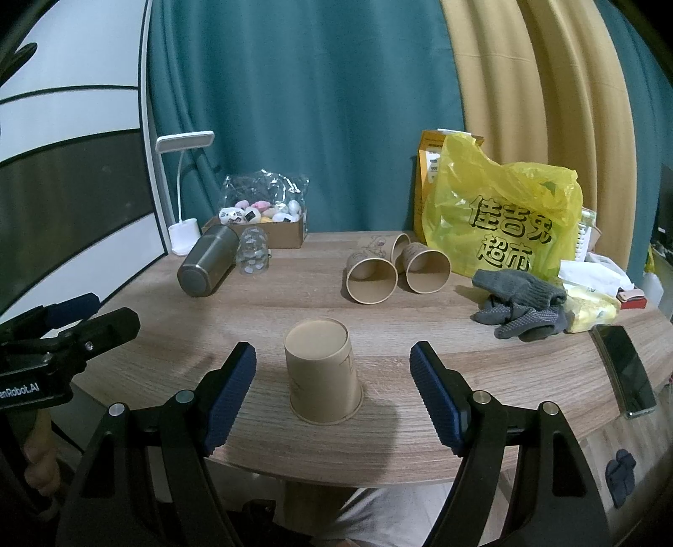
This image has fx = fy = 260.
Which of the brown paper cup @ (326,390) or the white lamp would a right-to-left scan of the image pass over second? The white lamp
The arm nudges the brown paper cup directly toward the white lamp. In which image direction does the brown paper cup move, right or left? Left
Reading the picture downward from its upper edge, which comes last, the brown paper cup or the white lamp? The brown paper cup
